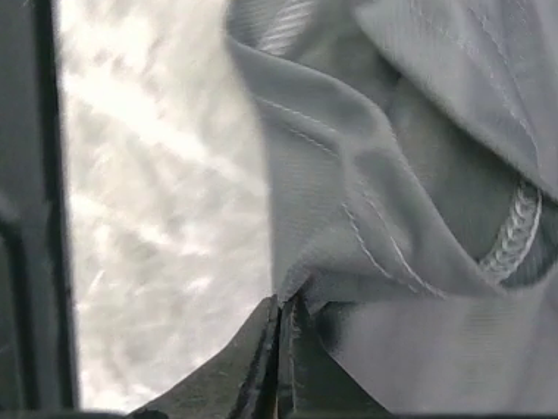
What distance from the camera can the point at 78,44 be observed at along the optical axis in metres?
0.19

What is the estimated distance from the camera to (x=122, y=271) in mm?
212

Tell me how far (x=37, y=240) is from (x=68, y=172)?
29mm

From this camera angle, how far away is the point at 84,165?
20.0 centimetres

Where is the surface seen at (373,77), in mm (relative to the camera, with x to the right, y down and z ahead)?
(27, -37, 165)

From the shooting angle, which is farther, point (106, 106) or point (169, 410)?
point (106, 106)

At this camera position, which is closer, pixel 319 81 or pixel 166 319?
pixel 319 81

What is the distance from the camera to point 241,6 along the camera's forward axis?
0.17 m

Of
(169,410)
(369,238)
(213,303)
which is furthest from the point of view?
(213,303)

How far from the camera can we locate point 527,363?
18.8 centimetres

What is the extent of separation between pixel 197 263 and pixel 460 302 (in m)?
0.09

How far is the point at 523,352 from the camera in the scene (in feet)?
0.61

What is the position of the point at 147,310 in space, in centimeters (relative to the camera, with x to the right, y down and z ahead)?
(-4.9, 3.8, 21.6)

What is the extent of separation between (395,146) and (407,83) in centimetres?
2.0

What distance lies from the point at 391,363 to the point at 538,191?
2.95 inches

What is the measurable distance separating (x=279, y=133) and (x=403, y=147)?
37mm

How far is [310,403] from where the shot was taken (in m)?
0.08

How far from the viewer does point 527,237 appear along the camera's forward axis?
0.15 meters

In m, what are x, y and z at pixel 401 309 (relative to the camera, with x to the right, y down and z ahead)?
(0.039, 0.032, 0.183)

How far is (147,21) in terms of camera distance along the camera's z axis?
18.1 centimetres

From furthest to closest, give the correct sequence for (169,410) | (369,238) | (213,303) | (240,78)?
(213,303) → (240,78) → (369,238) → (169,410)

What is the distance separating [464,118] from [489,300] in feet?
0.21
